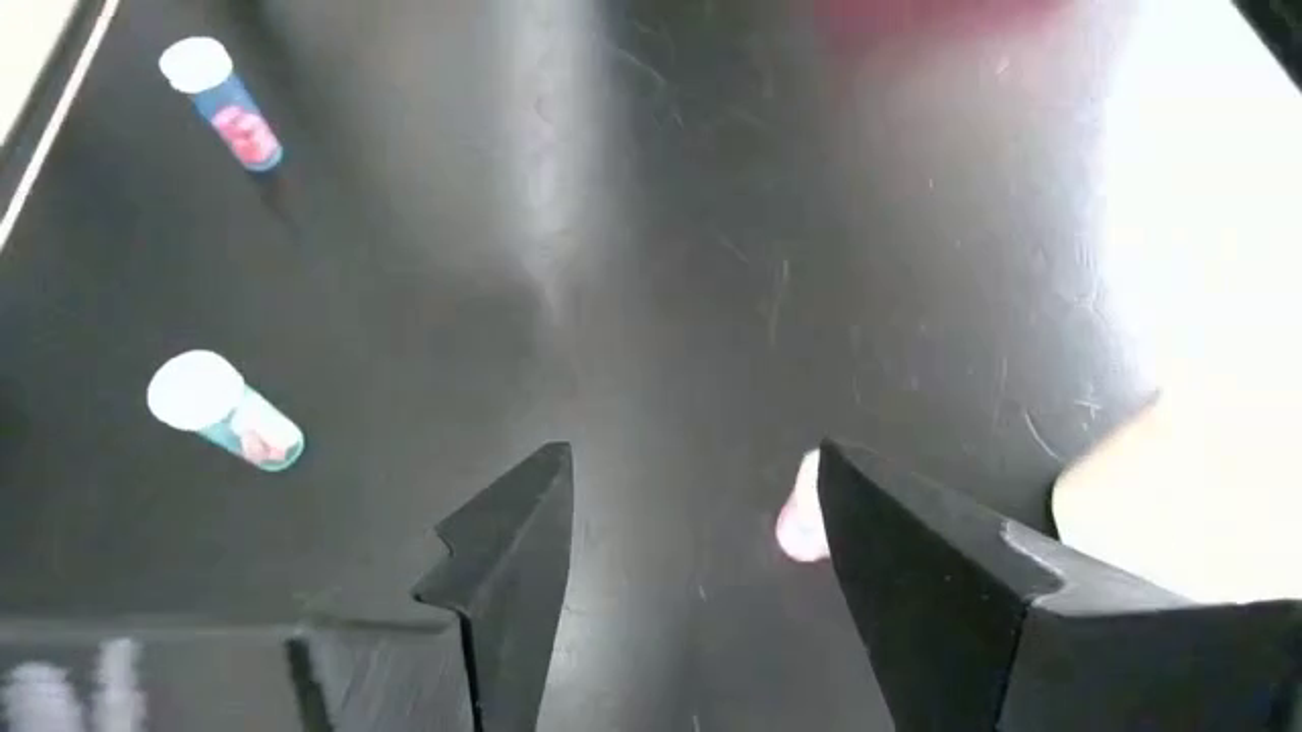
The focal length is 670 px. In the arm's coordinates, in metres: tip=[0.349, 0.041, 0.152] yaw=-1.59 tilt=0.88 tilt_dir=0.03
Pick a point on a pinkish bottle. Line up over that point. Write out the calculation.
Pinkish bottle: at (800, 517)
Where the gripper would land: (697, 623)
Error right in the picture ~ 0.035 m
Error up in the picture ~ 0.030 m
Picture right, in the arm's axes = (cos(yaw), sin(yaw)) = (cos(-1.59), sin(-1.59)) = (-0.019, -1.000)
Picture up, in the arm's axes = (-sin(yaw), cos(yaw)) = (1.000, -0.019)
Move = error right * picture right + error up * picture up = 0.035 * (-0.019, -1.000) + 0.030 * (1.000, -0.019) = (0.029, -0.036) m
Target = tip + move = (0.349, 0.041) + (0.029, -0.036) = (0.378, 0.005) m
Length of the move = sqrt(0.029**2 + (-0.036)**2) = 0.046 m
Already lined up (within 0.02 m)? 0.046 >= 0.02, so no
